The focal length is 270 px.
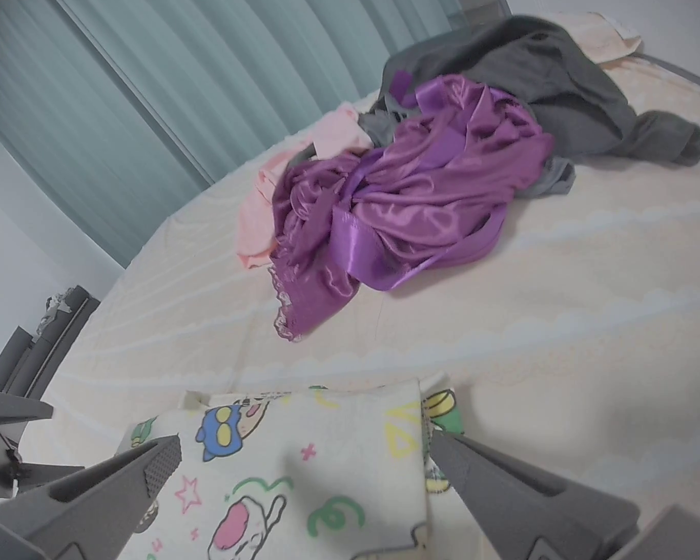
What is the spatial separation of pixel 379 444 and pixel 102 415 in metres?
0.433

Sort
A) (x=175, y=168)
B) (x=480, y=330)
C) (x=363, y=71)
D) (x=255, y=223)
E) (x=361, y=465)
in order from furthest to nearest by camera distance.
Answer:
(x=175, y=168), (x=363, y=71), (x=255, y=223), (x=480, y=330), (x=361, y=465)

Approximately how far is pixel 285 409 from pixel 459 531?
0.099m

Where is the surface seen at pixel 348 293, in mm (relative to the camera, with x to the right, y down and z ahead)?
(-1, 11, 218)

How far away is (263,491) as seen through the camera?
0.307 feet

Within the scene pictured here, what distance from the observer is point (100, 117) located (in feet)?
3.584

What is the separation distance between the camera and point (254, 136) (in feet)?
4.328

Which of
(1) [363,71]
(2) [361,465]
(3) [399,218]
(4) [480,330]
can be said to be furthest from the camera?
(1) [363,71]

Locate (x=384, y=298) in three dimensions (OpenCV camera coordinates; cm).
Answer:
(2.6, 1.4, 20.3)

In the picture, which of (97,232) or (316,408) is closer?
(316,408)

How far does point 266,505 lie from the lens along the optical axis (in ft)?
0.288

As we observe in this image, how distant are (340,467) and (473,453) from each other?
0.055 metres

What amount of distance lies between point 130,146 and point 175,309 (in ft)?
5.602

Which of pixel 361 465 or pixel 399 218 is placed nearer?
pixel 361 465

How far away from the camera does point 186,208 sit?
1141 millimetres

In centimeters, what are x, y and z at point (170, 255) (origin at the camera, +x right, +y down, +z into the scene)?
(-49.9, -7.9, 64.3)

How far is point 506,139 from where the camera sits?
19.8cm

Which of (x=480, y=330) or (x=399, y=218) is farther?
(x=399, y=218)

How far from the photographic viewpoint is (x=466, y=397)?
12.9 cm

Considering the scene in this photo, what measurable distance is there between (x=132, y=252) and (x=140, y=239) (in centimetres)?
24.6

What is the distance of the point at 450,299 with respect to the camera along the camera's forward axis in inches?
6.95

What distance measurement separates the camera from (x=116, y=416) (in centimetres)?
24.1

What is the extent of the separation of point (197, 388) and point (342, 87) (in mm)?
1407
